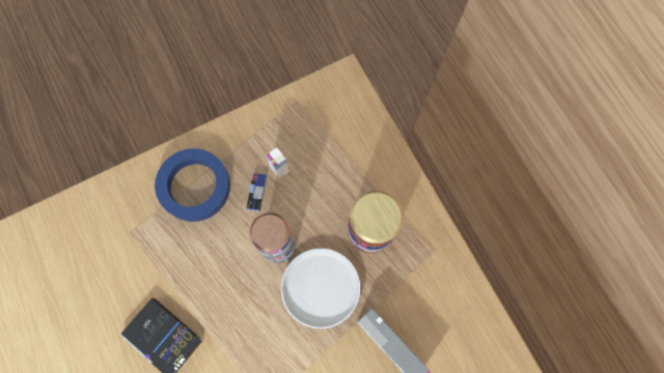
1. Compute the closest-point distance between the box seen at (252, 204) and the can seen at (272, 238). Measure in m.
0.036 m
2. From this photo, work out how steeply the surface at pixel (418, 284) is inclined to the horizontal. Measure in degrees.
0 deg
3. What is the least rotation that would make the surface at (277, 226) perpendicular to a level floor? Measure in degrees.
89 deg
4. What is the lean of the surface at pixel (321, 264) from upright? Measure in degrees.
90 deg
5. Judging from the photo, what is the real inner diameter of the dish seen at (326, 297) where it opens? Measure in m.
0.114 m
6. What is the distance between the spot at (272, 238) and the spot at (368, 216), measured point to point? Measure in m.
0.136 m
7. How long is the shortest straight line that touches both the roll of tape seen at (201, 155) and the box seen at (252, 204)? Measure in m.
0.033 m
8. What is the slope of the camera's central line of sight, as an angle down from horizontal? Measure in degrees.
75 deg
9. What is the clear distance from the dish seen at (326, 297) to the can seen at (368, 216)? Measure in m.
0.023 m
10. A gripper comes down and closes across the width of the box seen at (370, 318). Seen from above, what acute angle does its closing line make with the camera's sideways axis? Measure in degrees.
44 deg
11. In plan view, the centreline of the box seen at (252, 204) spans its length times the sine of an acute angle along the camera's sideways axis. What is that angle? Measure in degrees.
7 deg
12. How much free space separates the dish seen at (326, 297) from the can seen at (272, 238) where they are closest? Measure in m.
0.007 m
